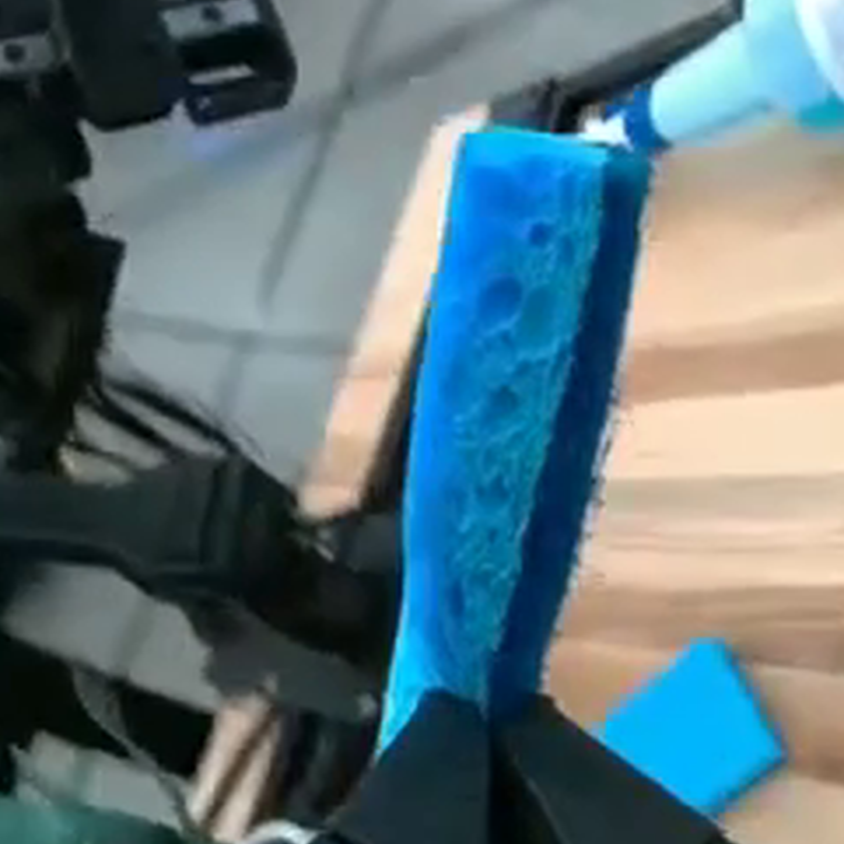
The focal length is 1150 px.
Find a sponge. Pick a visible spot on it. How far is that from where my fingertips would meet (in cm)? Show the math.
Where the fingertips would meet: pixel (493, 738), depth: about 10.9 cm
Sponge: pixel (495, 436), depth: about 9.7 cm
Ahead = object depth - fingertip depth = 9.7 - 10.9 = -1.2 cm
Right of the fingertips: about -0.1 cm
Down from the fingertips: about -2.8 cm
Distance = sqrt(ahead^2 + right^2 + down^2) = sqrt((-1.2)^2 + (-0.1)^2 + (-2.8)^2) = 3.0 cm
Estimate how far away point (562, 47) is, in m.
2.543
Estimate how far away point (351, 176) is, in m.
3.144
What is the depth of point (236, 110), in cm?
35.4
